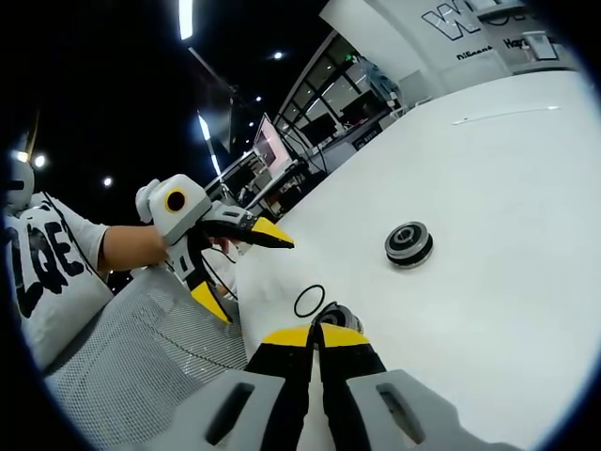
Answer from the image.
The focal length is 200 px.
The range from the camera to the surface at (400,366) is 9.1 centimetres.
Taking depth into account, the surface at (296,275) and the surface at (362,324) are 15.2 centimetres apart.
Measured from the camera, the farther of the surface at (263,132) and the surface at (362,324) is the surface at (263,132).
The z-distance from the camera to the surface at (381,194) is 30.1 centimetres.
The distance from the surface at (248,178) to the surface at (475,291) is 353.0 centimetres.
